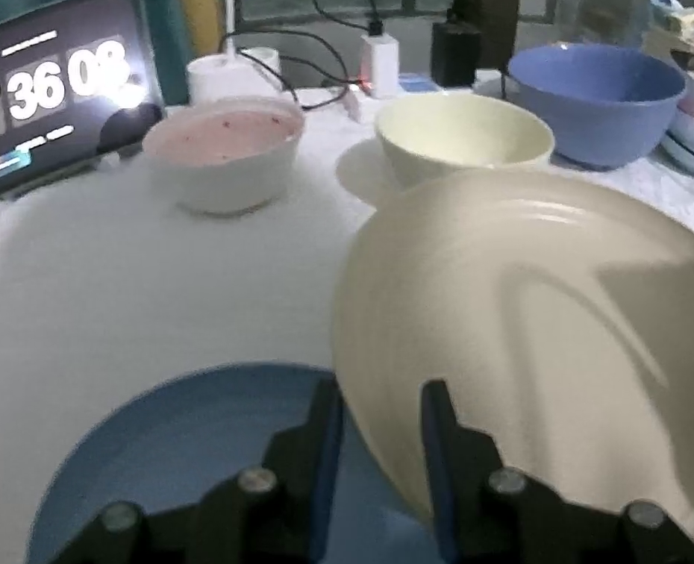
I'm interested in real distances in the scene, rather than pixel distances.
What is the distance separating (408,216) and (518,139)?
17.6cm

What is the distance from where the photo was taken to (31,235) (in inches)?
12.55

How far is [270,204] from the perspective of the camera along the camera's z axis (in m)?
0.336

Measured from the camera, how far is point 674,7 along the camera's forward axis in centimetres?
37.8

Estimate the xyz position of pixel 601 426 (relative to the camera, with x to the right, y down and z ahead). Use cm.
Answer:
(9.5, 5.5, 14.7)

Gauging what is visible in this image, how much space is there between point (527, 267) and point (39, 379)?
272 millimetres

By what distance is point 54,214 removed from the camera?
33.9cm

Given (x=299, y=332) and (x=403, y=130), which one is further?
(x=403, y=130)

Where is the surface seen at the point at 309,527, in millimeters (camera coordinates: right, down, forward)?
(-7, 42, 70)

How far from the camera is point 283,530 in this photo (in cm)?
7.0

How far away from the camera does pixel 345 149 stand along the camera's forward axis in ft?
1.296

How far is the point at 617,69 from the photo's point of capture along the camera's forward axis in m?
0.367

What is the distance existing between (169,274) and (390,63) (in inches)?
11.04

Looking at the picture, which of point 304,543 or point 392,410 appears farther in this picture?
point 392,410

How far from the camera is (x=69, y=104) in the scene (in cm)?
35.8

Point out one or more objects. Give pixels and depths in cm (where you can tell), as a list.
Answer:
- beige plate (568, 344): 17.4 cm
- pink bowl (226, 150)
- large blue bowl (597, 98)
- tablet clock (37, 98): 34.1 cm
- cream bowl (463, 136): 33.7 cm

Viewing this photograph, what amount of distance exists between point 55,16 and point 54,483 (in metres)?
0.422
